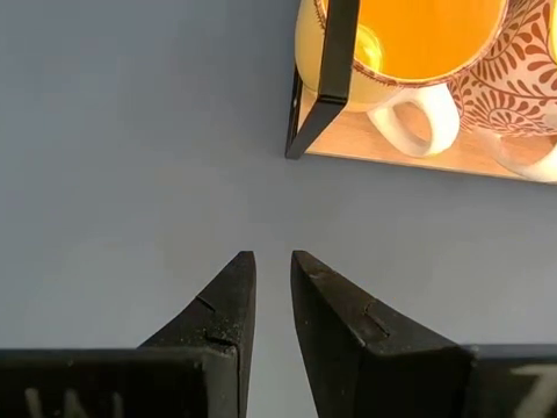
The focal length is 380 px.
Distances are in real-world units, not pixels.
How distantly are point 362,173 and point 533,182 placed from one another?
14.7 centimetres

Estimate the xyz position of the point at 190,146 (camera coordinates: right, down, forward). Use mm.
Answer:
(-70, -50, 295)

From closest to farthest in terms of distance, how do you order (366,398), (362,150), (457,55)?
(366,398)
(457,55)
(362,150)

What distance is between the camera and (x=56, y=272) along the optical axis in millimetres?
284

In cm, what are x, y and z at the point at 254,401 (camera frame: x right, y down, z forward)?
(-2.0, 15.8, 30.8)

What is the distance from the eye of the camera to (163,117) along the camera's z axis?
0.957 ft

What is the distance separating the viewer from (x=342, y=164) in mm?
312

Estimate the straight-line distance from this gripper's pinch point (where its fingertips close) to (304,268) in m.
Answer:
0.017

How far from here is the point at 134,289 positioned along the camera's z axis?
0.292 m

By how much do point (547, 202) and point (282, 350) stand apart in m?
0.255

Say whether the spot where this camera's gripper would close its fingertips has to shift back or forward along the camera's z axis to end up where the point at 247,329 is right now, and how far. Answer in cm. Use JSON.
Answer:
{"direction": "back", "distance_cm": 3.8}

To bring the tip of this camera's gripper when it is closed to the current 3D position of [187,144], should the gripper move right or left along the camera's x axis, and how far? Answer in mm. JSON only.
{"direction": "left", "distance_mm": 73}

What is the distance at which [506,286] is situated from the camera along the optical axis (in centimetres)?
33.4

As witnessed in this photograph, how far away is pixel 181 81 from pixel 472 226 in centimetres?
26.8

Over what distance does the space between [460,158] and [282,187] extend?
5.13 inches

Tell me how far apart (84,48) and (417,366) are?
324 mm

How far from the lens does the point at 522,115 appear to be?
198 mm

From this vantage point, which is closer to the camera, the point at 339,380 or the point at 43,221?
the point at 339,380

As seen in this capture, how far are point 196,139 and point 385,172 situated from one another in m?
0.156

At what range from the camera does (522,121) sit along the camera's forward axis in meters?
0.201

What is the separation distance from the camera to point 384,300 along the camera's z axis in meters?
0.321

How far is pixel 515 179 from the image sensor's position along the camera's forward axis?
1.088ft

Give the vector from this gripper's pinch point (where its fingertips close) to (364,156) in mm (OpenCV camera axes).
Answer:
(60, -56, 162)

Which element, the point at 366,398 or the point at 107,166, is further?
the point at 107,166

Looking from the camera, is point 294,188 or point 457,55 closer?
point 457,55

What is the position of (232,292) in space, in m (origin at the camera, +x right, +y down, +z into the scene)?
(-0.010, 0.017, 0.077)

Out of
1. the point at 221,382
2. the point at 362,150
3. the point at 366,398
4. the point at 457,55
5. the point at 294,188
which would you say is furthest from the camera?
the point at 294,188
